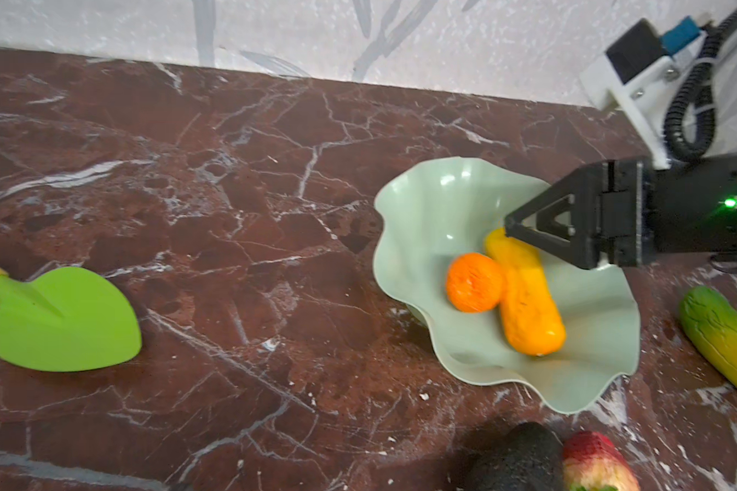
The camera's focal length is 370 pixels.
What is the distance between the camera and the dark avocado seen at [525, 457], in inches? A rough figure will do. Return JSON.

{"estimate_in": 9}

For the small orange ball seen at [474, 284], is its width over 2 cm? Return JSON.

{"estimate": true}

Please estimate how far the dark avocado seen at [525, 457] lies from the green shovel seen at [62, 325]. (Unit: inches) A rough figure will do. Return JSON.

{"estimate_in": 12}

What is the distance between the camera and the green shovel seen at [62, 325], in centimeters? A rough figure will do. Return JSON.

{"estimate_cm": 25}

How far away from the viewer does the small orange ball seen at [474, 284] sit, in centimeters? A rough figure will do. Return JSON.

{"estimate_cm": 30}

